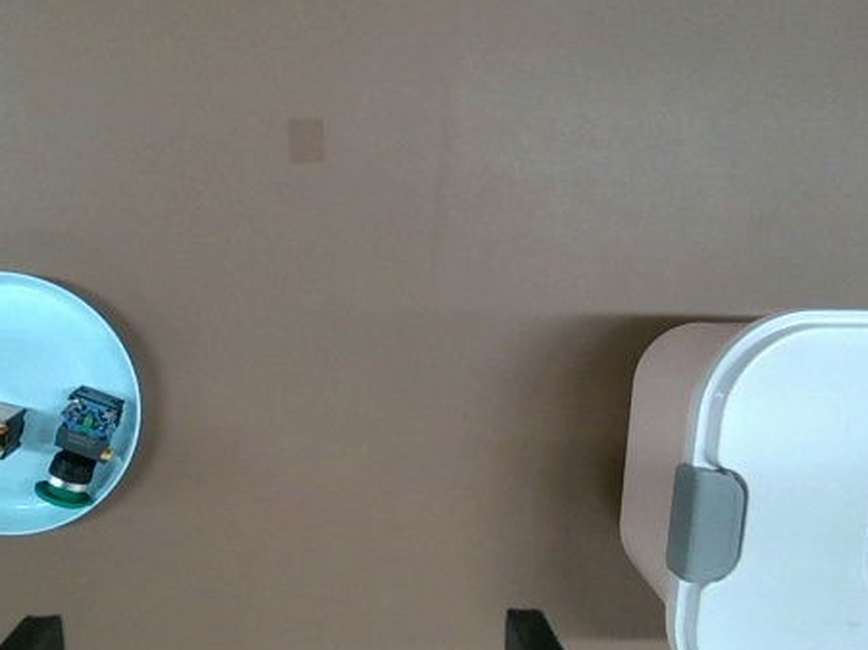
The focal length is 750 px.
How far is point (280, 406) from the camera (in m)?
0.54
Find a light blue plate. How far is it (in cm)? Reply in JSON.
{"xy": [8, 337], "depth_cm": 51.6}
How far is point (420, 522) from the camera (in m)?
0.56
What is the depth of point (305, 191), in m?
0.52
